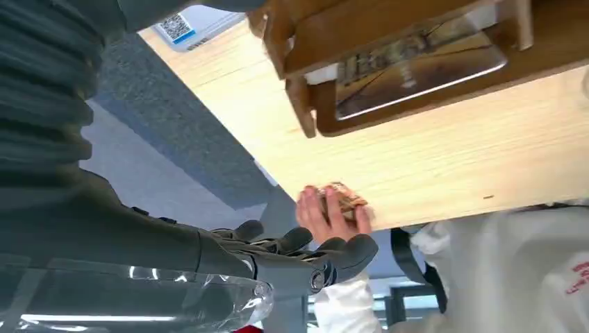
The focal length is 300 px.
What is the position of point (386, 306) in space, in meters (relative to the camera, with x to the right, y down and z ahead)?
(1.019, 1.544, 3.330)

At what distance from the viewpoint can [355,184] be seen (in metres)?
0.444

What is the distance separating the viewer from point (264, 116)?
0.340 m

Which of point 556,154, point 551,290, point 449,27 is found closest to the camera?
point 449,27

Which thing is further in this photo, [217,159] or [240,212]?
[240,212]

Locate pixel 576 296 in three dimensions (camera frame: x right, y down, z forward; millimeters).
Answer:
(459, 209, 487)

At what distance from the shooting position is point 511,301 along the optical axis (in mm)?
540

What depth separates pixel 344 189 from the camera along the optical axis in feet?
1.490

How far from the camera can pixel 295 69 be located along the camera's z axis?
0.146m

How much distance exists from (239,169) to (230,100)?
148.4 cm

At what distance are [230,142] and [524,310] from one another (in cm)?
135.5

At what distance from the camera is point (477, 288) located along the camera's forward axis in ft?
1.947

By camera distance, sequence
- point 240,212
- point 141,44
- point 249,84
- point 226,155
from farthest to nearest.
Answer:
point 240,212, point 226,155, point 141,44, point 249,84

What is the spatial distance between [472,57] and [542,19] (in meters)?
0.069

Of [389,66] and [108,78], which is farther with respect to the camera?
[108,78]

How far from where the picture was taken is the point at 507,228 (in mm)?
617

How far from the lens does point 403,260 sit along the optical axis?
876mm

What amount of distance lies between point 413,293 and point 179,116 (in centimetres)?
302.8

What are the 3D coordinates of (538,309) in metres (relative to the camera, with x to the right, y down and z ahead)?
(0.416, 0.242, 0.509)

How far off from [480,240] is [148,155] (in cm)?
164.3

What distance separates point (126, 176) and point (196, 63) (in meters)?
1.882

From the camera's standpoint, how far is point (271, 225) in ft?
4.587

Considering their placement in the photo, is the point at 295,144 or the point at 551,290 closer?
the point at 295,144
